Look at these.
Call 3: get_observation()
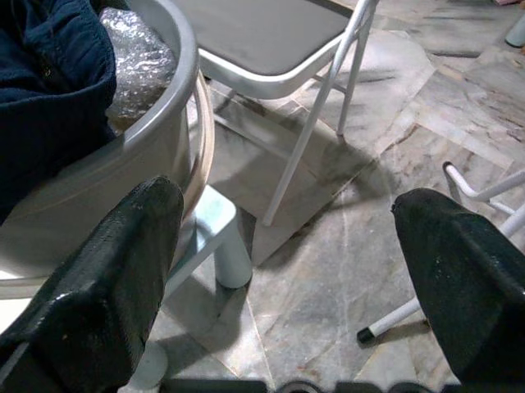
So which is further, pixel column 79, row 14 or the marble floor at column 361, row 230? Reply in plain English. The marble floor at column 361, row 230 lies farther out.
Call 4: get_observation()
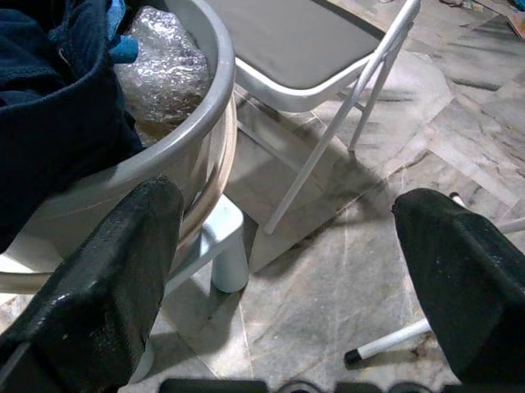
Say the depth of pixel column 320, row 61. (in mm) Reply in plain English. That's 555 mm.
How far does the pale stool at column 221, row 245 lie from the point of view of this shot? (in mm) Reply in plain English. Around 511 mm.
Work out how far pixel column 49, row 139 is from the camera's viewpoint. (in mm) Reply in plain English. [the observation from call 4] Roughly 155 mm from the viewpoint.
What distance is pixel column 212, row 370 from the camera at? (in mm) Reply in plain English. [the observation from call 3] 637 mm.
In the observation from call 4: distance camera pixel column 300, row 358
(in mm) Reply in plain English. 665 mm from the camera.
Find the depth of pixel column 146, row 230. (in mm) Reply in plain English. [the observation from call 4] The depth is 73 mm.
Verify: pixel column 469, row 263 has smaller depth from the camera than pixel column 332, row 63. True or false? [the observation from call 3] true
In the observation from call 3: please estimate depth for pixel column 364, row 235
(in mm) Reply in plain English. Pixel column 364, row 235 sits about 806 mm away.
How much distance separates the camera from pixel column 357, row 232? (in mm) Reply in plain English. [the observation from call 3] About 810 mm from the camera.
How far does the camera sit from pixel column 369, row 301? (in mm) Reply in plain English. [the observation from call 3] 717 mm, roughly.
